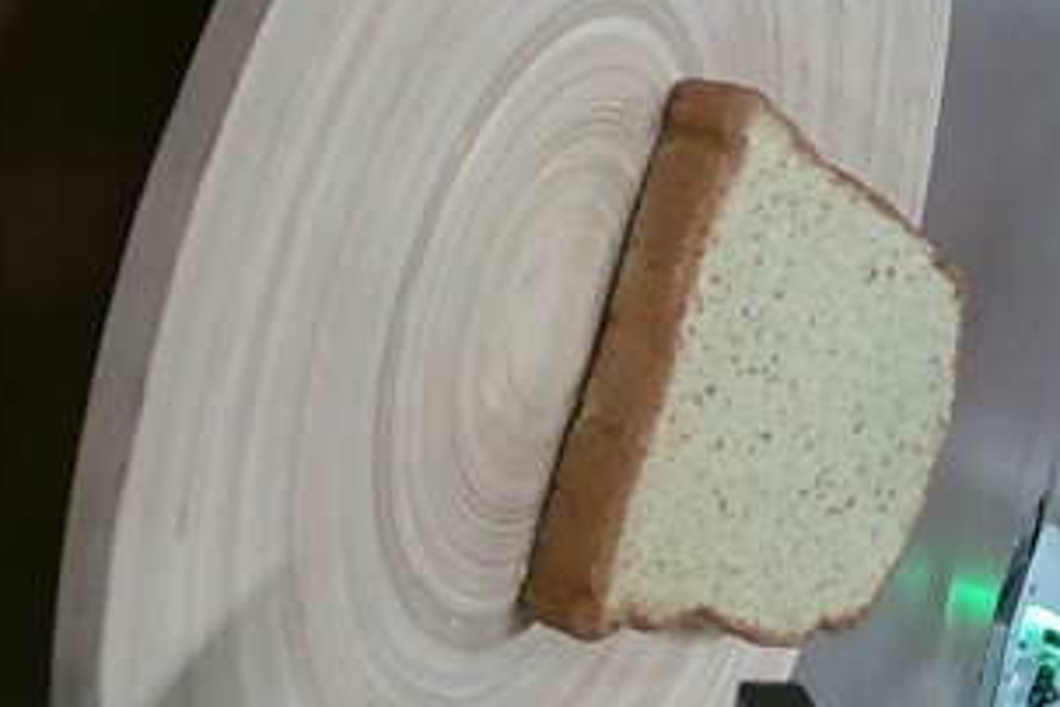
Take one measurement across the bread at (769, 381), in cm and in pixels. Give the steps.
Actual span ≈ 10.6 cm
Opposite edges: (693, 628), (836, 170)
Span in pixels = √((836 − 693)² + (628 − 170)²) = 480 px
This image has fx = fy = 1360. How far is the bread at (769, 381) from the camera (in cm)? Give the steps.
Distance from the camera = focal length × actual span / span in pixels = 1360 × 10.6 / 480 = 30.0 cm
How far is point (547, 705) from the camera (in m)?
0.287
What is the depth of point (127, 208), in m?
0.181
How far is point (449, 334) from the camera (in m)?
0.232
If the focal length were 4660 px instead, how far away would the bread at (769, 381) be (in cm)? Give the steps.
Distance from the camera = focal length × actual span / span in pixels = 4660 × 10.6 / 480 = 102.9 cm
